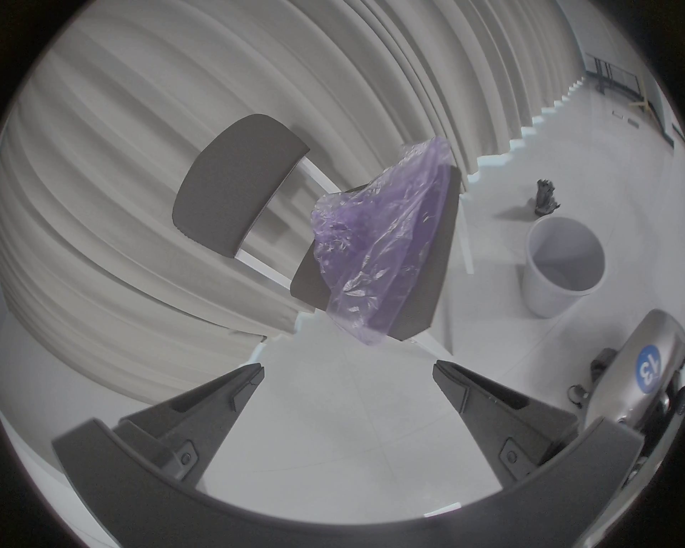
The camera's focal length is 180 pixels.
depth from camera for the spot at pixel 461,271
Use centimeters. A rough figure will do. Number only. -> 64
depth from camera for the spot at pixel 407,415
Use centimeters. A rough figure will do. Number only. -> 50
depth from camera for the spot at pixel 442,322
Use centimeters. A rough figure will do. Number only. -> 60
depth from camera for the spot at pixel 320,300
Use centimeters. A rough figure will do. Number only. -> 38
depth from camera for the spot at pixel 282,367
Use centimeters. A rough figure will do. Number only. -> 97
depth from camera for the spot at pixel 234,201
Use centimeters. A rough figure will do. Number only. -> 38
